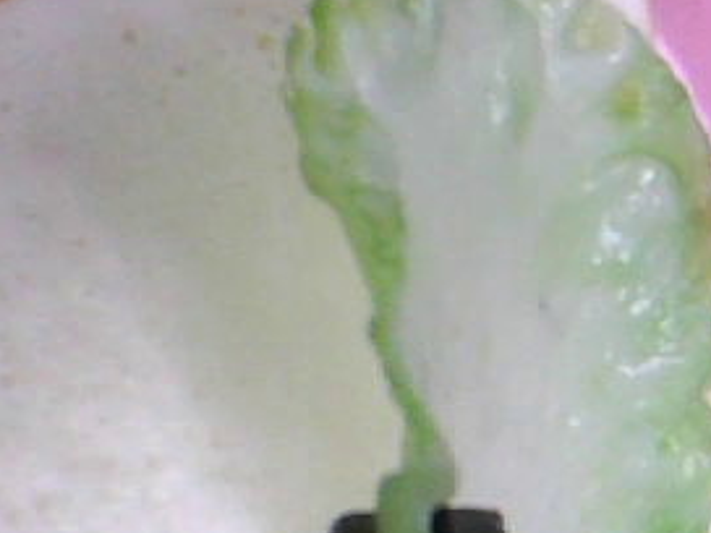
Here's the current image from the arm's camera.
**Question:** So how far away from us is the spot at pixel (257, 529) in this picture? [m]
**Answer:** approx. 0.167 metres

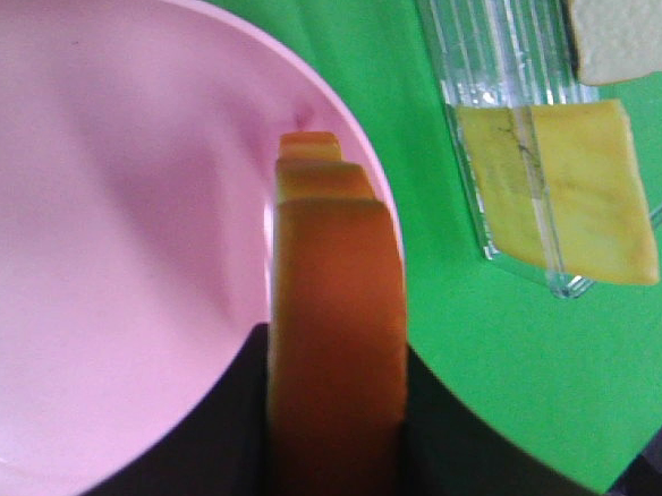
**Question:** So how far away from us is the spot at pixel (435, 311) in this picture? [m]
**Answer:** approx. 0.292 metres

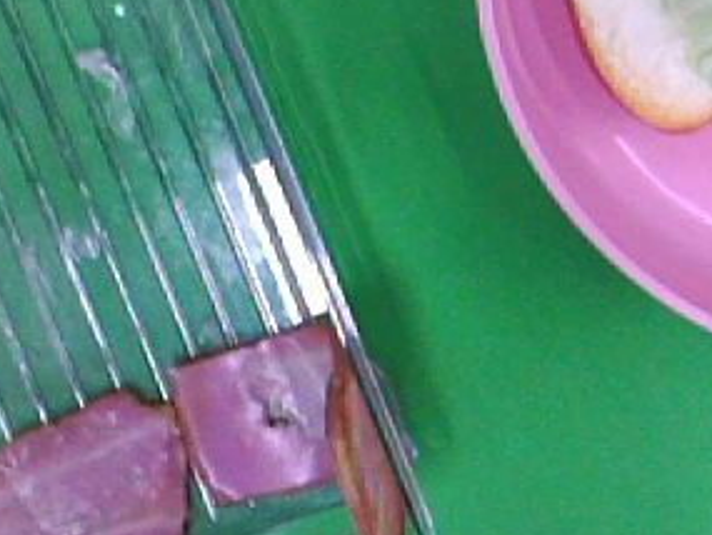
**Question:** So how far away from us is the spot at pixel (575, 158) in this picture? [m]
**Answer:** approx. 0.307 metres

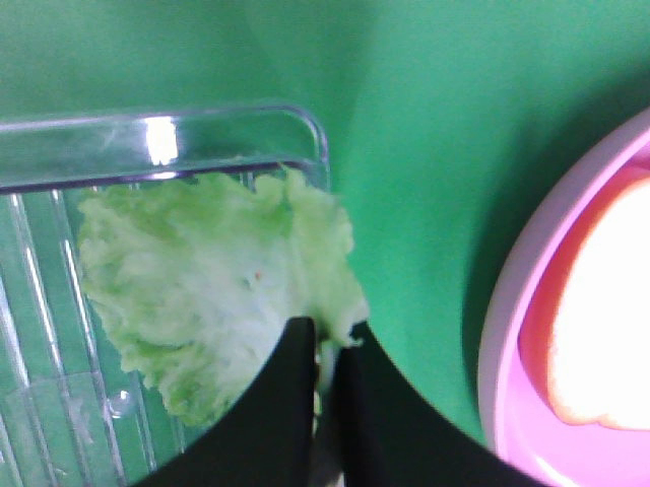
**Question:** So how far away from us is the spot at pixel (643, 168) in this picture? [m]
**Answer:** approx. 0.167 metres

